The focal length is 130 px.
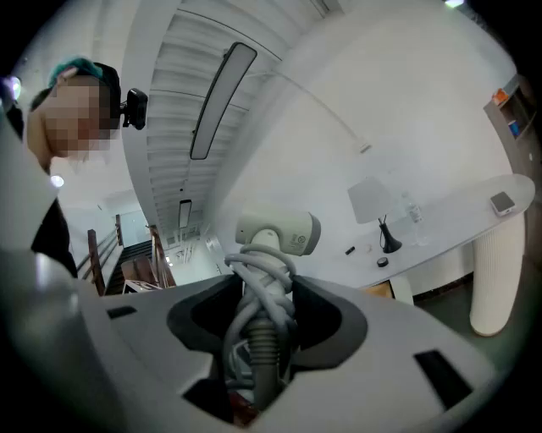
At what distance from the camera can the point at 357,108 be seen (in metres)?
0.67

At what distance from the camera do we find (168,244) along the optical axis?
3691mm

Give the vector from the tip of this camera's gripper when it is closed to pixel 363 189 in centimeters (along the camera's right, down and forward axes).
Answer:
(40.6, -15.8, 37.1)

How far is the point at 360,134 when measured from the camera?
727mm

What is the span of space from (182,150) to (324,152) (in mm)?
1768

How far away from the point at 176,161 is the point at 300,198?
5.918 ft

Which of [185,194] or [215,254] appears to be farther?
[215,254]

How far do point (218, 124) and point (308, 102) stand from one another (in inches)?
34.18

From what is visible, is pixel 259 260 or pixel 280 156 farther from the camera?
pixel 280 156

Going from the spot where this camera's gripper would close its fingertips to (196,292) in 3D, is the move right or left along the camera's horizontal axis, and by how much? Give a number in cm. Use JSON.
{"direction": "left", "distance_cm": 3.8}

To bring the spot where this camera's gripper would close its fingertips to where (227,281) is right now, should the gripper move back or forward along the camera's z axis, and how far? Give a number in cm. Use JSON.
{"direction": "back", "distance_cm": 1.9}

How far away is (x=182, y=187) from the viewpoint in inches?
82.31

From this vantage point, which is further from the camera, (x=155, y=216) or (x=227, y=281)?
(x=155, y=216)

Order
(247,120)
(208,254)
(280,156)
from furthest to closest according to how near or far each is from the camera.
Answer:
(208,254) → (247,120) → (280,156)

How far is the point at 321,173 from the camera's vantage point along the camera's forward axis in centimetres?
101.3

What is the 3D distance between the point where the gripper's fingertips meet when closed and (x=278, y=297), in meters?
0.03

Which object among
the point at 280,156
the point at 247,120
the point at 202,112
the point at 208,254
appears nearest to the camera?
the point at 202,112

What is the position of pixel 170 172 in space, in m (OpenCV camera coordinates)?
(-1.562, -0.634, 1.656)

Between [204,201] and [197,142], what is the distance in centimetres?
204.3

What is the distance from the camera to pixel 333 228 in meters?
1.04

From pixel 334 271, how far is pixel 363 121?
3.402 ft

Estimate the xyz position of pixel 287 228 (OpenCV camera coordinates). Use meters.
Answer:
(0.022, 0.020, 0.166)

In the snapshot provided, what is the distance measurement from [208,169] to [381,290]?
2.57 metres

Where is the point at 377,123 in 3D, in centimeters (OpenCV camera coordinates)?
(73.3, -62.5, 62.1)

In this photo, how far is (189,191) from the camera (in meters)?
2.31

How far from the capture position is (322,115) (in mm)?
868

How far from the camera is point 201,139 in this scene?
43.63 inches
